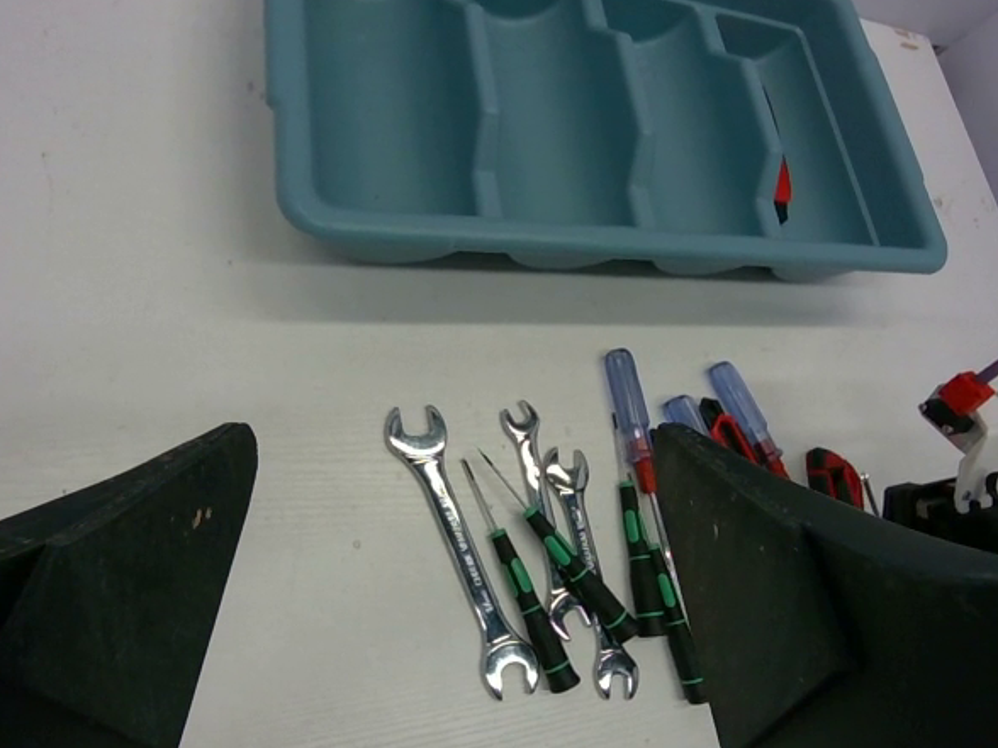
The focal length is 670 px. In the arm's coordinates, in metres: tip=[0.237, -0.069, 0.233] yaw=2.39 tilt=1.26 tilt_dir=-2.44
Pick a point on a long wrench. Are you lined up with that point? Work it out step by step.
Long wrench: pixel (459, 548)
Spot straight below the gripper: (319, 540)
Gap right in the picture ≈ 0.081 m
Gap up in the picture ≈ -0.002 m
Picture right, in the arm's axes = (cos(yaw), sin(yaw)) = (cos(2.39), sin(2.39)) = (-0.731, 0.683)
Picture up, in the arm's axes = (-sin(yaw), cos(yaw)) = (-0.683, -0.731)
Move = gap right × picture right + gap up × picture up = 0.081 × (-0.731, 0.683) + (-0.002) × (-0.683, -0.731) = (-0.058, 0.057) m
Goal = tip + move = (0.237, -0.069) + (-0.058, 0.057) = (0.179, -0.012) m
Length of the move = √((-0.058)² + 0.057²) = 0.081 m
Lined up (within 0.02 m)? 0.081 ≥ 0.02, so no
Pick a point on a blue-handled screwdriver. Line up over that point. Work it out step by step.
Blue-handled screwdriver: pixel (625, 397)
Spot straight below the gripper: (319, 540)
Gap right in the picture ≈ 0.199 m
Gap up in the picture ≈ 0.102 m
Picture right, in the arm's axes = (cos(yaw), sin(yaw)) = (cos(2.39), sin(2.39)) = (-0.731, 0.683)
Picture up, in the arm's axes = (-sin(yaw), cos(yaw)) = (-0.683, -0.731)
Move = gap right × picture right + gap up × picture up = 0.199 × (-0.731, 0.683) + 0.102 × (-0.683, -0.731) = (-0.215, 0.061) m
Goal = tip + move = (0.237, -0.069) + (-0.215, 0.061) = (0.022, -0.008) m
Length of the move = √((-0.215)² + 0.061²) = 0.223 m
Already lined up (within 0.02 m)? 0.223 ≥ 0.02, so no
